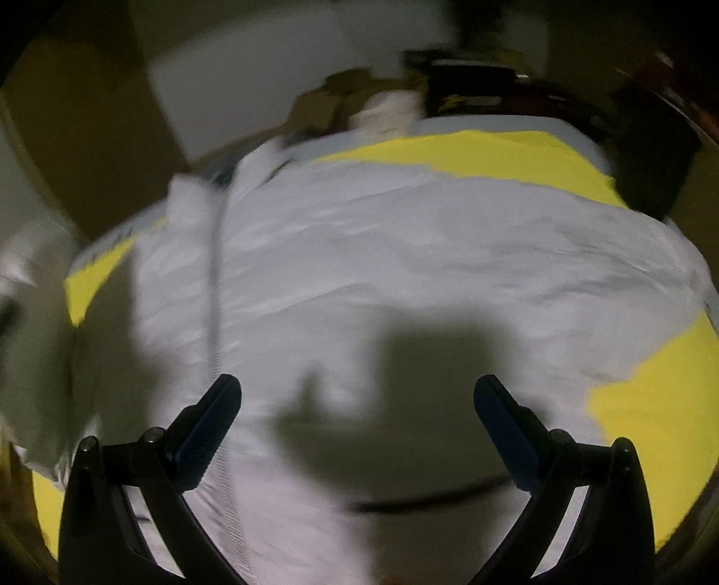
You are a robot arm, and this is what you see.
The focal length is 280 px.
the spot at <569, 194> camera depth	23.8 centimetres
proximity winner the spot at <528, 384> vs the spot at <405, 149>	the spot at <528, 384>
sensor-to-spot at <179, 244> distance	28.7 centimetres
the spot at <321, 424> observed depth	15.8 centimetres
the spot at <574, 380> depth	13.7 centimetres
